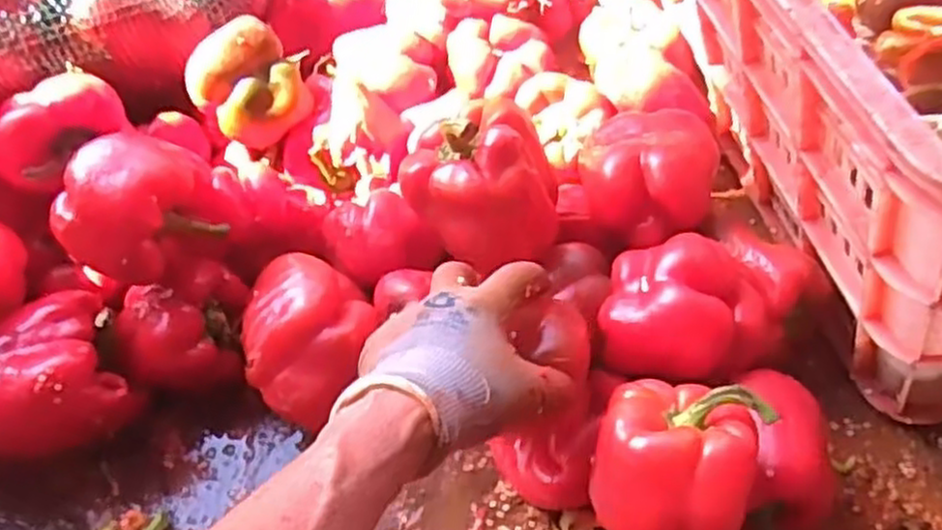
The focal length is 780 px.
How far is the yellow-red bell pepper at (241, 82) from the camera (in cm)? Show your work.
Opposite edges: (210, 33), (294, 126)
Real size ≈ 9.6 cm
Apparent size = √((294 - 210)² + (126 - 33)²) = 125 px
Distance = focal length · real size / apparent size = 780 · 9.6 / 125 = 59.9 cm
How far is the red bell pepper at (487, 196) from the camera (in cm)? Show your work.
Opposite edges: (442, 118), (526, 260)
Real size ≈ 10.9 cm
Apparent size = √((526 - 442)² + (260 - 118)²) = 165 px
Distance = focal length · real size / apparent size = 780 · 10.9 / 165 = 51.5 cm
